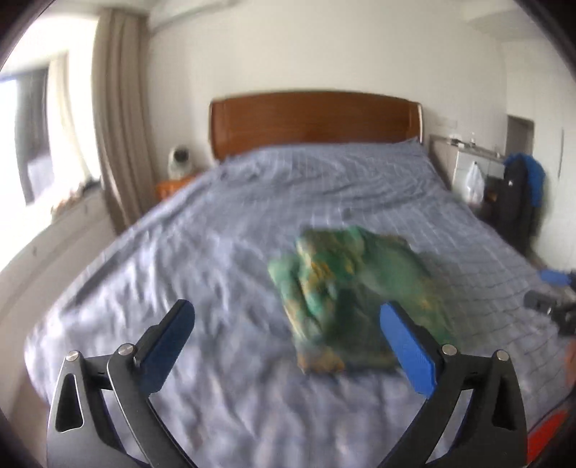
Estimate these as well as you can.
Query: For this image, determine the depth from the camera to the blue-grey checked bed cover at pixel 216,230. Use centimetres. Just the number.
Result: 74.5
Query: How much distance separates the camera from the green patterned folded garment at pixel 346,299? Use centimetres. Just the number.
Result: 29.1
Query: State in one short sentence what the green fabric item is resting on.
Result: The green fabric item is on the bed.
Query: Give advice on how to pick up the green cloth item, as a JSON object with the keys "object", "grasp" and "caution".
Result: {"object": "green cloth item", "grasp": "pinch a raised fold between the fingers and lift slowly", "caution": "avoid catching the cover underneath"}
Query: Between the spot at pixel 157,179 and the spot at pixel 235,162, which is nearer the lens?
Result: spot at pixel 235,162
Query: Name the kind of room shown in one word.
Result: Bedroom
